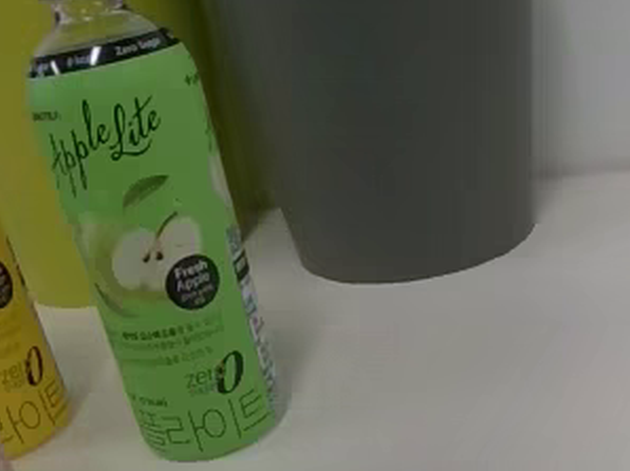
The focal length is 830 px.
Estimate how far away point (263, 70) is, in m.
0.448
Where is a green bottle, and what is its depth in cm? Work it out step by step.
Location: (161, 254)
Opposite edges: (64, 210), (223, 167)
Size in the image = √((223 − 64)² + (210 − 167)²) = 165 px
True size ≈ 6.0 cm
Depth = focal length × true size ÷ size in the image = 830 × 6.0 ÷ 165 = 30.2 cm
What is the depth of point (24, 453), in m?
0.374
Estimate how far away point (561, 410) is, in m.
0.335
